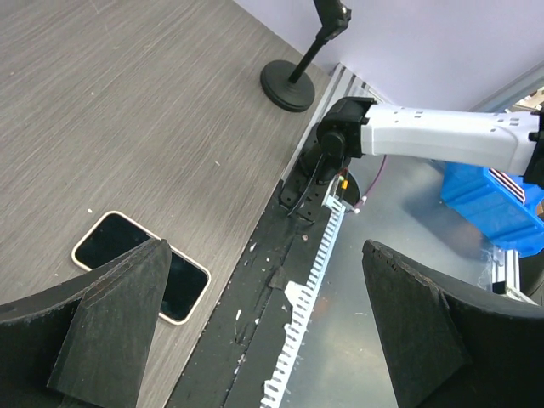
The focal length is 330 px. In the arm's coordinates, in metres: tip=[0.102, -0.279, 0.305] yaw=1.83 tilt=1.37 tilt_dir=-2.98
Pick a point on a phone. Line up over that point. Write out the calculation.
Phone: at (116, 234)
Spot straight below the gripper: (159, 324)
Offset right in the image ≈ -0.065 m
Offset up in the image ≈ 0.096 m
Image right, in the arm's axes = (cos(yaw), sin(yaw)) = (cos(1.83), sin(1.83)) = (-0.256, 0.967)
Image up, in the arm's axes = (-sin(yaw), cos(yaw)) = (-0.967, -0.256)
Move = offset right · image right + offset up · image up = -0.065 · (-0.256, 0.967) + 0.096 · (-0.967, -0.256) = (-0.076, -0.087) m
New position = tip + move = (0.102, -0.279) + (-0.076, -0.087) = (0.026, -0.366) m
Length of the move = √((-0.076)² + (-0.087)²) = 0.116 m
Lined up before the move (within 0.02 m)? 0.116 ≥ 0.02, so no
